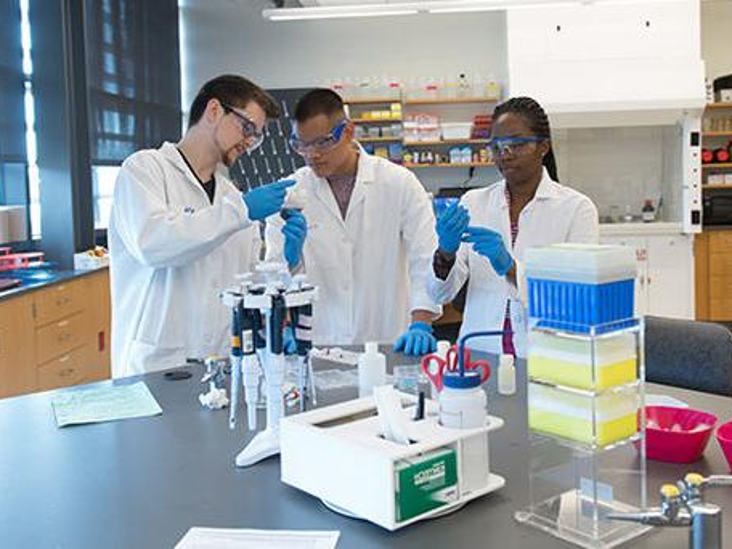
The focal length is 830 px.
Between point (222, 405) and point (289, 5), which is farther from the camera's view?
point (289, 5)

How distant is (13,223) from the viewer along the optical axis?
4849 millimetres

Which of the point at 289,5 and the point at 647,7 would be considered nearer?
the point at 647,7

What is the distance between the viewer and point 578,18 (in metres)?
6.62

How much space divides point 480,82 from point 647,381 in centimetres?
563

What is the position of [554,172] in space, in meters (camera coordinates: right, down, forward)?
(0.62, -0.34, 2.77)

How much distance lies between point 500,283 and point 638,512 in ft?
4.61

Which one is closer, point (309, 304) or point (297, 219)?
point (309, 304)

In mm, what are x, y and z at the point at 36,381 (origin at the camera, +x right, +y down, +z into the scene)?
(-1621, 524, 4063)

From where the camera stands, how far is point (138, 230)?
2335 millimetres

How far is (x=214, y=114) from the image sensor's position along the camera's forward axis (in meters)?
2.52

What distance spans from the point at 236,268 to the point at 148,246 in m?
0.38

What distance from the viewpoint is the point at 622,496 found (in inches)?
48.6

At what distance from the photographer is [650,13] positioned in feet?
21.6

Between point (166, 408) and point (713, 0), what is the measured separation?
6.93 m

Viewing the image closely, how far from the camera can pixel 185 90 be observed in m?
7.91

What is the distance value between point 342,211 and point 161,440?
55.9 inches

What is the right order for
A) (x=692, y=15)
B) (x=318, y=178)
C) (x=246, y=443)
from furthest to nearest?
(x=692, y=15) > (x=318, y=178) > (x=246, y=443)

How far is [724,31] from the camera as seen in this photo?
7371 mm

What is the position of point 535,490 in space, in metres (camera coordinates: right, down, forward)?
(0.25, 0.32, 1.25)

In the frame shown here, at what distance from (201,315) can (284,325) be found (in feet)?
3.08

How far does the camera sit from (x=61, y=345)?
438 centimetres

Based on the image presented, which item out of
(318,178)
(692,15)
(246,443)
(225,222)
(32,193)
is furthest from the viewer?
(692,15)
